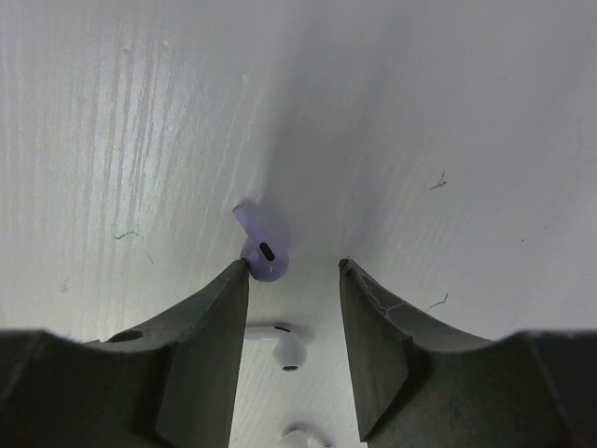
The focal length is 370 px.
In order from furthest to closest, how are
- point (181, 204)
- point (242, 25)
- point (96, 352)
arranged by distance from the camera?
point (181, 204) > point (242, 25) > point (96, 352)

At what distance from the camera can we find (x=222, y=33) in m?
0.117

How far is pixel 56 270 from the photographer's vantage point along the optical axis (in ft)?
0.486

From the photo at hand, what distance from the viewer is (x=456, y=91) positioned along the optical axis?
129 mm

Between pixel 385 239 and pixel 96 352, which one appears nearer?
pixel 96 352

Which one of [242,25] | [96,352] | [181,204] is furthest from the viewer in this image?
[181,204]

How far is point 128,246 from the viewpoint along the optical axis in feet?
0.478

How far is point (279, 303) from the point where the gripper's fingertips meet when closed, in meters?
0.022

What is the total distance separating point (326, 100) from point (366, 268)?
0.234 feet

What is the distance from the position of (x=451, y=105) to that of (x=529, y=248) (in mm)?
75

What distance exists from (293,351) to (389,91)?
0.112 metres

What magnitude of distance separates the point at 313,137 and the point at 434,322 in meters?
0.077

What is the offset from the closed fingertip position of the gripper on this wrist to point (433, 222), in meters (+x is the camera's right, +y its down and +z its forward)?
(0.057, -0.018, 0.000)

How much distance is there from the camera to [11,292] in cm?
15.1

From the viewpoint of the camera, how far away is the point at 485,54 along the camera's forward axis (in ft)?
0.408

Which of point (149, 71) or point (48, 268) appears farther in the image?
point (48, 268)

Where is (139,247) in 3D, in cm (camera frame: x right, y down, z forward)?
(-6.4, 0.9, 14.6)

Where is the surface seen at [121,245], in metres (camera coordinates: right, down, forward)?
(-0.071, 0.008, 0.145)

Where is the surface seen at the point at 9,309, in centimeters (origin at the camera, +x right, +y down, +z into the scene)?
(-12.4, 3.6, 15.4)

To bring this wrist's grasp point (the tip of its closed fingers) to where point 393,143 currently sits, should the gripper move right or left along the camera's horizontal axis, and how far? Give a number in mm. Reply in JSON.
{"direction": "right", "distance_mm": 37}

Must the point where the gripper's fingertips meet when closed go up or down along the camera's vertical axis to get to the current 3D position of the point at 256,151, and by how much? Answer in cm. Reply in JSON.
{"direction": "up", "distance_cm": 4.4}

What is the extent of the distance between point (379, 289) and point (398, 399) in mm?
45

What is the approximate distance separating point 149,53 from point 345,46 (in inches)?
2.54

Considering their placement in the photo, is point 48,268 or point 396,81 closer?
point 396,81

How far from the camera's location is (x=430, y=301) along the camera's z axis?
166 millimetres

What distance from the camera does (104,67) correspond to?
0.119 meters

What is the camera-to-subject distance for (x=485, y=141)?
0.137 metres
